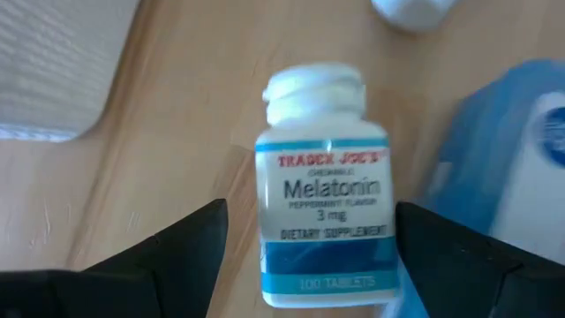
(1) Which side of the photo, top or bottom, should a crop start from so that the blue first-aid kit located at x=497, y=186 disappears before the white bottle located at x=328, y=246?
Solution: top
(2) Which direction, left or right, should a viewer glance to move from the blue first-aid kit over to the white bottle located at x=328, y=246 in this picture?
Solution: left
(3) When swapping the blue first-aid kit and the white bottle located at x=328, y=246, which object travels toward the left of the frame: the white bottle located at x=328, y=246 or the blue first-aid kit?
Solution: the blue first-aid kit
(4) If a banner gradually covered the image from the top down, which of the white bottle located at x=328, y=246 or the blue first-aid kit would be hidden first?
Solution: the blue first-aid kit
